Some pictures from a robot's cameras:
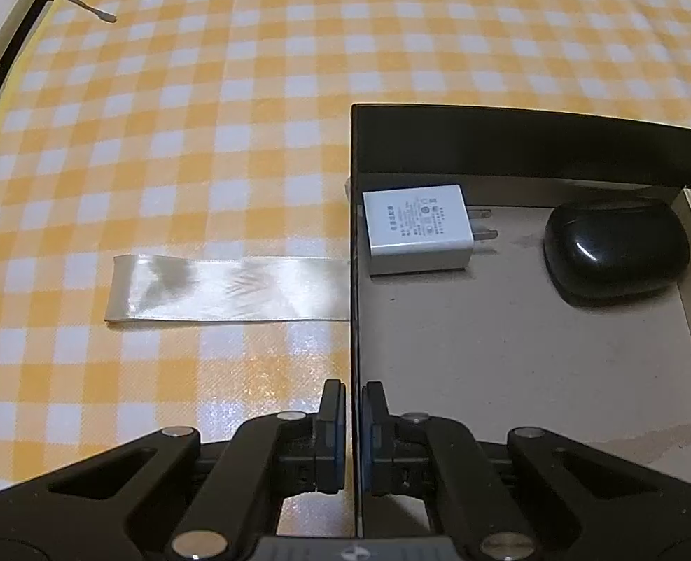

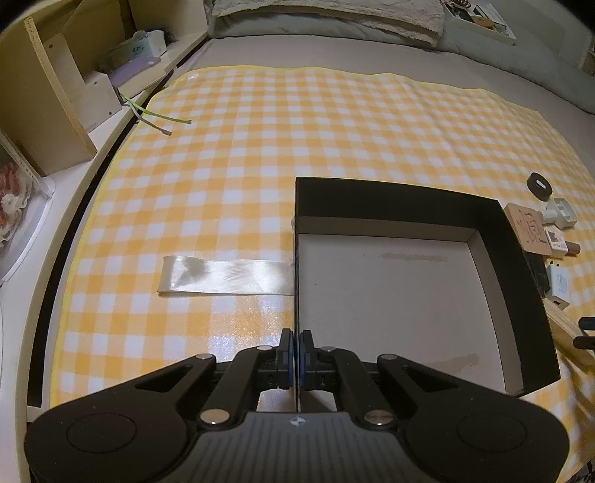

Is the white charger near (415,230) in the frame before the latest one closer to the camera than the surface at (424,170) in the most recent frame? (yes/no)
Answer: Yes.
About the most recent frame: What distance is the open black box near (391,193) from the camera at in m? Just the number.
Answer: 0.220
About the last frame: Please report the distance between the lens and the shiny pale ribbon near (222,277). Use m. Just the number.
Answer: 0.232
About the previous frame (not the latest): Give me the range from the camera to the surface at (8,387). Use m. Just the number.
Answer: 0.222
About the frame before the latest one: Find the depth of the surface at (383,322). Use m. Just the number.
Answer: 0.237
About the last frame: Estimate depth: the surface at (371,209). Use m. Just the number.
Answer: 0.237
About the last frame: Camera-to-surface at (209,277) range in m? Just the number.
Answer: 0.230
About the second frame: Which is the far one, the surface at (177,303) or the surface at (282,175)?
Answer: surface at (282,175)
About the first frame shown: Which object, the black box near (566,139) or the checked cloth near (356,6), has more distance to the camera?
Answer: checked cloth
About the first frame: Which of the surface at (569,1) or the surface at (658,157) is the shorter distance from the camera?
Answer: surface at (658,157)
